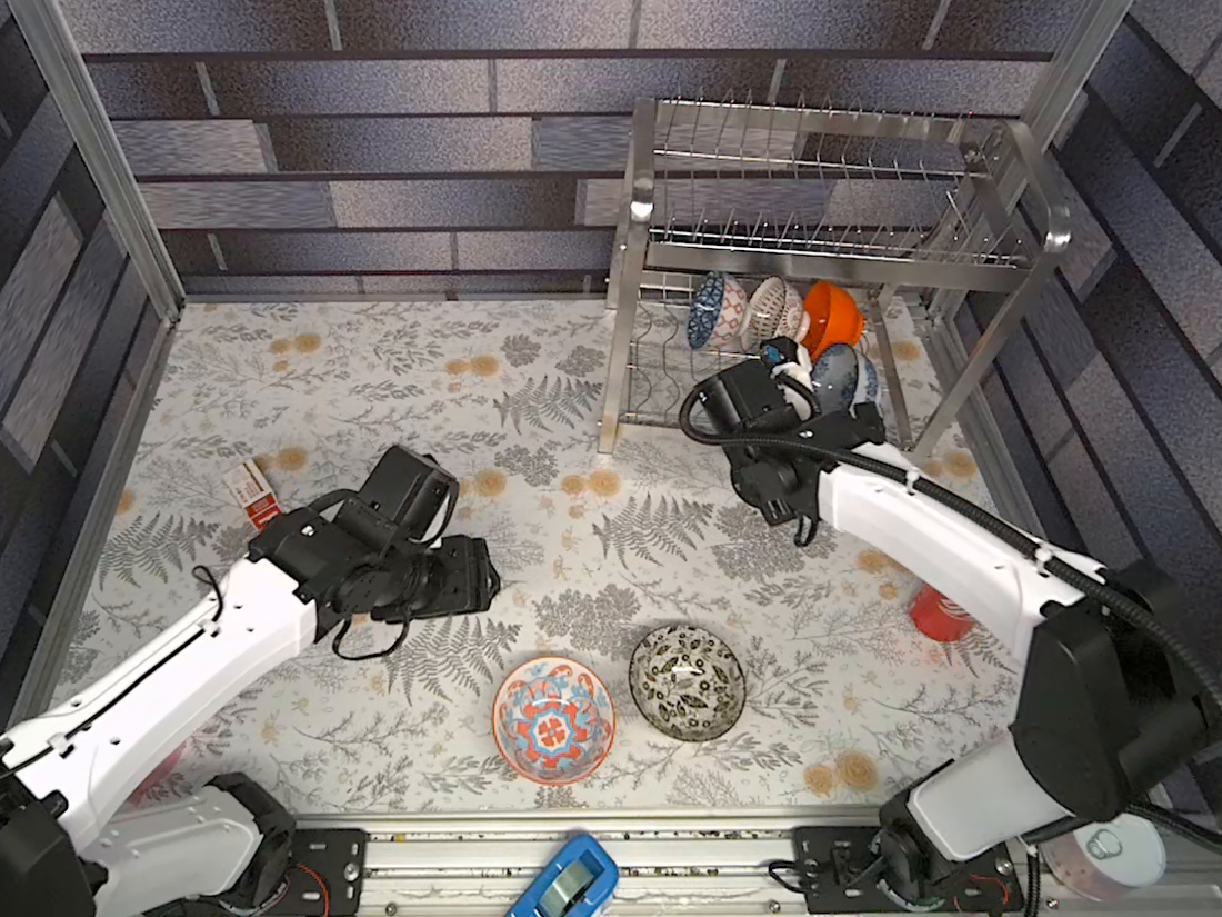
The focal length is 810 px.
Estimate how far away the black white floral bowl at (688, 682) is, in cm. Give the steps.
Actual size ≈ 11.7 cm
Edges: (688, 623), (688, 741)
Apparent size = 741 - 623 = 118 px
Distance = focal length × actual size / apparent size = 810 × 11.7 / 118 = 80.3 cm
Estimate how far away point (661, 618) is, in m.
0.917
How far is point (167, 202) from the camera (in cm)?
113.2
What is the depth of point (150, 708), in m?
0.451
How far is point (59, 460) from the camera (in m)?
0.987
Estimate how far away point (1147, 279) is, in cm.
86.6
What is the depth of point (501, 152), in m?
1.086
